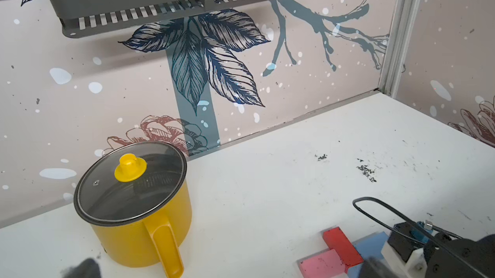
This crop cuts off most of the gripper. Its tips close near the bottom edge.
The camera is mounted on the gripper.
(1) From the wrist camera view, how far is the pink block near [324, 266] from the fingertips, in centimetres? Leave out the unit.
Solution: 35.9
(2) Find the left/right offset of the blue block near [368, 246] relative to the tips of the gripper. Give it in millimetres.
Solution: right 218
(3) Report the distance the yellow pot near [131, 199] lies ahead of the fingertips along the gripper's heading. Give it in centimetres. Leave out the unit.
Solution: 22.5
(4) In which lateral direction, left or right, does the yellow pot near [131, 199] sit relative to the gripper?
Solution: left
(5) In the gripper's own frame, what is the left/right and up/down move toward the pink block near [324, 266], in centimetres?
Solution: right 14.3 and down 26.7
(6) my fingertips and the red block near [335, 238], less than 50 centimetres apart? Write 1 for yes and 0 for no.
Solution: 1
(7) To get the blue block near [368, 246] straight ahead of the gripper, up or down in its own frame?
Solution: down
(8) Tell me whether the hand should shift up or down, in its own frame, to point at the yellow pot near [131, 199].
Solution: down
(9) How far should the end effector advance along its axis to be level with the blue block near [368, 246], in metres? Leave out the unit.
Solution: 0.218
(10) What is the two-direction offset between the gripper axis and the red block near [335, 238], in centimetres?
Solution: right 17.3 and down 26.1
